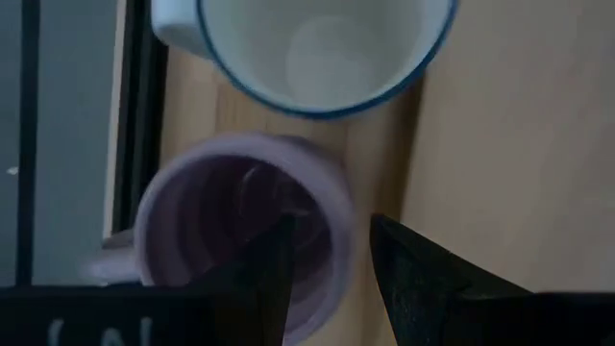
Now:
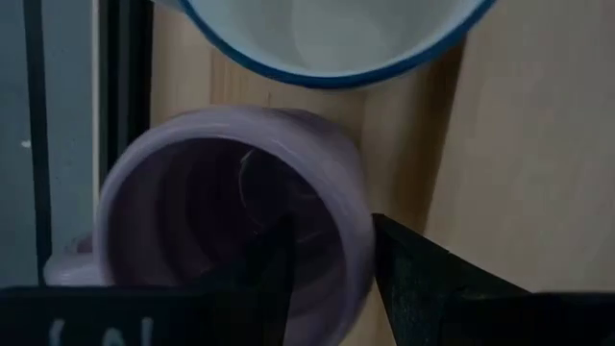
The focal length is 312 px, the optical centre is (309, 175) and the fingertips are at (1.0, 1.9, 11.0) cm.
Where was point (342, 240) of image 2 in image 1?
[332, 243]
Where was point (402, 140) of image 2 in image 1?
[379, 159]
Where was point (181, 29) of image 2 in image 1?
[191, 67]
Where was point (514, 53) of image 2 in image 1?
[463, 89]
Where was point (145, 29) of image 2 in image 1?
[160, 67]
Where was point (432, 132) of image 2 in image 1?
[404, 152]
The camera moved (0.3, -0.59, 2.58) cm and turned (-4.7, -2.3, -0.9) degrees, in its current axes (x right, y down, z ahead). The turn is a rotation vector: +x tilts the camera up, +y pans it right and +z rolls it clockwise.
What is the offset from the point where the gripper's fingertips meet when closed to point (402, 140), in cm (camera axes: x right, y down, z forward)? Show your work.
Match in image 1: (379, 159)
Lens distortion: small
Corrected for the turn = (379, 159) rotated by (4.7, 2.3, 0.9) degrees = (393, 134)
Parallax in x = 393 - 402 = -9 px, too small to triangulate
Depth by eye ≈ 14.6 cm
Right of the camera = (x - centre x) * depth / focal length = (402 - 309) * 14.6 / 312 = 4.4 cm
Down from the camera = (y - centre y) * depth / focal length = (140 - 175) * 14.6 / 312 = -1.6 cm
Offset = (right, down, depth) - fingertips = (4.4, -1.6, 14.6) - (1.0, 1.9, 11.0) = (3.4, -3.5, 3.6) cm
If I closed now, would that point be between the fingertips? no
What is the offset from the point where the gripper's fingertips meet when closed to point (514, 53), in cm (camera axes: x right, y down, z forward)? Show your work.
Match in image 1: (463, 89)
Lens distortion: small
Corrected for the turn = (463, 89) rotated by (4.7, 2.3, 0.9) degrees = (485, 61)
Parallax in x = 485 - 514 = -29 px
Pixels from centre = 485 - 309 = 176 px
Depth = (focal length * move right - pixels from centre * move ahead) / parallax = (312 * 0.3 - 176 * 2.58) / (-29) = (93.6 - 454.08) / (-29) = -360.48 / (-29) = 12.4 cm
Right of the camera ≈ 8.3 cm
Down from the camera ≈ -4.9 cm
Offset = (right, down, depth) - fingertips = (8.3, -4.9, 12.4) - (1.0, 1.9, 11.0) = (7.3, -6.8, 1.4) cm
If I closed now, would that point be between the fingertips? no
